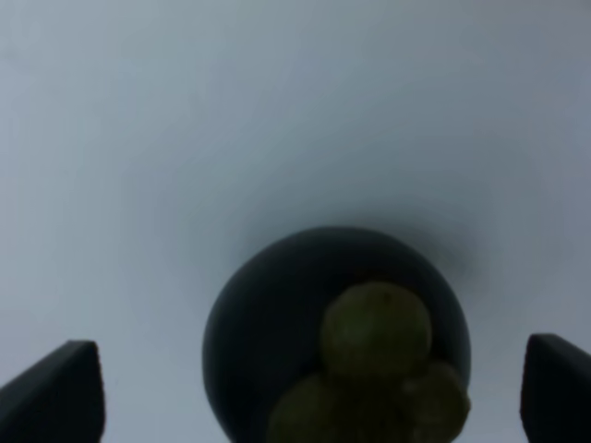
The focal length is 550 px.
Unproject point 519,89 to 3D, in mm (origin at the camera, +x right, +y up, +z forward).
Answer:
(63, 38, 157)

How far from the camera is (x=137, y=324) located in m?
0.180

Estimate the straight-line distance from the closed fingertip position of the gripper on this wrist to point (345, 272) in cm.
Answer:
2.4

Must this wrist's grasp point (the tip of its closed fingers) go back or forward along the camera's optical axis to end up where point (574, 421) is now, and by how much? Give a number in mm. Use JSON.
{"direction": "back", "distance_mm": 21}

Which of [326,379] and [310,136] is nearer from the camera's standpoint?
[326,379]

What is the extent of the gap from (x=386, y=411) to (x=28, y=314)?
0.408 ft

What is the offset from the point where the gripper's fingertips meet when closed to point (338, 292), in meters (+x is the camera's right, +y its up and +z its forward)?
(0.006, 0.015, 0.009)

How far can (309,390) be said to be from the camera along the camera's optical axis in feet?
0.383

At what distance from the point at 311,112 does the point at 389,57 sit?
26 mm

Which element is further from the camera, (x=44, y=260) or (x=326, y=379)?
(x=44, y=260)

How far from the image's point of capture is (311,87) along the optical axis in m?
0.158

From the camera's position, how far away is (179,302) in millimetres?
178

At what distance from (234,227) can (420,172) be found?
0.058 m

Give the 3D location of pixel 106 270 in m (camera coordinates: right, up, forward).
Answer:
(-0.059, -0.014, 0.175)

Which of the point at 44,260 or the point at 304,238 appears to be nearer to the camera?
the point at 304,238

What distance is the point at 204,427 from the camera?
190mm

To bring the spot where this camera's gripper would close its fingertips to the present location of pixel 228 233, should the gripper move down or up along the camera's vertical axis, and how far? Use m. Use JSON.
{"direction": "up", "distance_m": 0.028}

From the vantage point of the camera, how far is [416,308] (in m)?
0.120

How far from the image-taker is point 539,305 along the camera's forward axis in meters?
0.175

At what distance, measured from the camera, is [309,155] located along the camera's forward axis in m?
0.163

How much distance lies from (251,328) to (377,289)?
3.3cm

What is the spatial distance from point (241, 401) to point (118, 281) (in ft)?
0.220

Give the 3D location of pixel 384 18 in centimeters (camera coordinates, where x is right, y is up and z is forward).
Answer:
(2.5, 5.6, 15.2)

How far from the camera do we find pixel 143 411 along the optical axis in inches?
7.45

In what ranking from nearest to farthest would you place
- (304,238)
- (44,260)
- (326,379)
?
(326,379) → (304,238) → (44,260)

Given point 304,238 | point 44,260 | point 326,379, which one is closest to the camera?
point 326,379

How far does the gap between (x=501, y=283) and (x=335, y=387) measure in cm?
8.1
